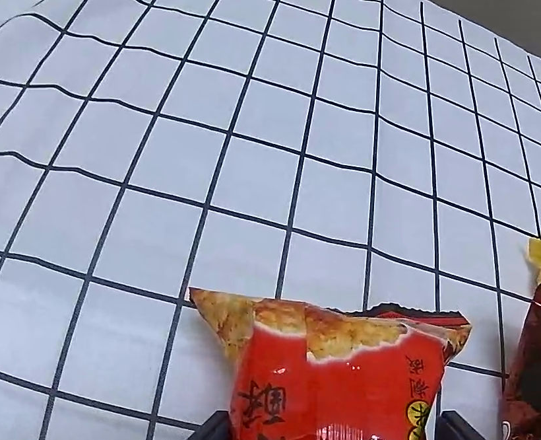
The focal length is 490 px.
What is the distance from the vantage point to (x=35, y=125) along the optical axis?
0.210 m

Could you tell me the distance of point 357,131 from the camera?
0.259 meters

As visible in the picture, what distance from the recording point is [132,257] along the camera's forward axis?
18.7cm

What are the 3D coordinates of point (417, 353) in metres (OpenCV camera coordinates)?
(0.039, 0.036, 0.125)

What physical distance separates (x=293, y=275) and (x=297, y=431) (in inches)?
3.63

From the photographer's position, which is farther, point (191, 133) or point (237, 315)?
point (191, 133)

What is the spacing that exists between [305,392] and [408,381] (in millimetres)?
28

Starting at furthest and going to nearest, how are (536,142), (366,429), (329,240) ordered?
(536,142) > (329,240) > (366,429)

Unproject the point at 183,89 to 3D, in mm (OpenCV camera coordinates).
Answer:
(-45, -67, 244)

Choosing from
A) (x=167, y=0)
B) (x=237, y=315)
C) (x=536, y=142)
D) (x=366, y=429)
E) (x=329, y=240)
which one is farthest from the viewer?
(x=536, y=142)

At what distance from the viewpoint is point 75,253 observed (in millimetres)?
181

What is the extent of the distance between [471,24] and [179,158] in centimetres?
30.2

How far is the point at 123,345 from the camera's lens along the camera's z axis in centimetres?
16.7

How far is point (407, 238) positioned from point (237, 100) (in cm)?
11.0

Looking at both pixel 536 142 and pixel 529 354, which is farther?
pixel 536 142

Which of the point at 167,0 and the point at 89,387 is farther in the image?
the point at 167,0

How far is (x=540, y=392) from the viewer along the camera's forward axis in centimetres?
16.0

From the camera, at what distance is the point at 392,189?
24.3 centimetres

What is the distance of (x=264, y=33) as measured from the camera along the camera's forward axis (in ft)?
0.947

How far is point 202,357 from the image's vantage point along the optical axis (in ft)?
0.565

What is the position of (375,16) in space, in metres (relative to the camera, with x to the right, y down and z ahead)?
(0.071, -0.152, 0.335)

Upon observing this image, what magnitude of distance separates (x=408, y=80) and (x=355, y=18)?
67mm

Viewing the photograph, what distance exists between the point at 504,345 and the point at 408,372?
0.114 metres
